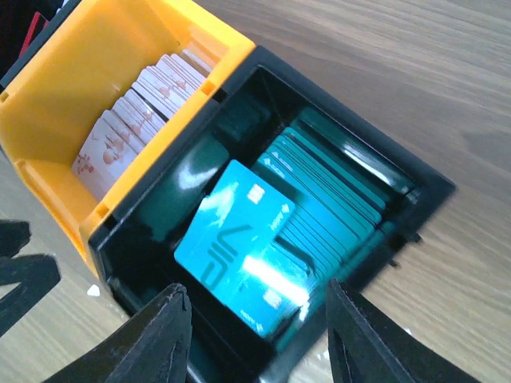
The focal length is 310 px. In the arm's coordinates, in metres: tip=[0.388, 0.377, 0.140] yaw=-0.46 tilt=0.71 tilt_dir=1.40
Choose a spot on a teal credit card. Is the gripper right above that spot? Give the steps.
Teal credit card: pixel (238, 219)
Going straight down, the gripper lands at: (299, 279)
Offset right in the picture ≈ -0.038 m
Offset up in the picture ≈ 0.039 m
Picture right, in the arm's axes = (cos(yaw), sin(yaw)) = (cos(-0.46), sin(-0.46)) = (0.896, -0.444)
Picture up, in the arm's axes = (-sin(yaw), cos(yaw)) = (0.444, 0.896)
Move = offset right * picture right + offset up * picture up = -0.038 * (0.896, -0.444) + 0.039 * (0.444, 0.896) = (-0.017, 0.052) m
Target = tip + move = (0.388, 0.377) + (-0.017, 0.052) = (0.371, 0.429) m
Length of the move = sqrt((-0.017)^2 + 0.052^2) = 0.055 m
Lined up (within 0.02 m)? 0.055 >= 0.02, so no
